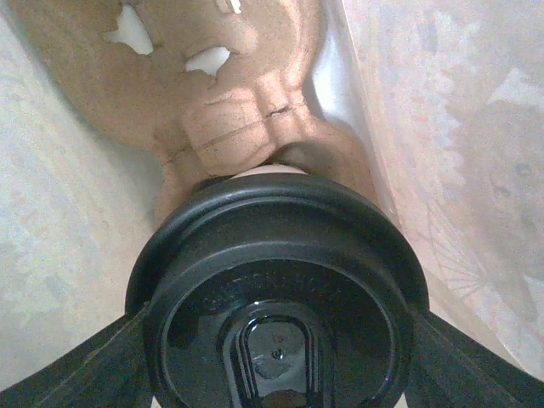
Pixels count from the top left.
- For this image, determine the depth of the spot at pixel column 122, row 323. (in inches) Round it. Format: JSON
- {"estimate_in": 3}
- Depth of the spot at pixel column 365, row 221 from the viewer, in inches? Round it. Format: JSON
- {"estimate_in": 4}
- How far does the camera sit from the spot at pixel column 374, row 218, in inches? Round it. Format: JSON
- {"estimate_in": 4}
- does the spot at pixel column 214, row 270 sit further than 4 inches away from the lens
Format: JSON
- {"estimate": false}
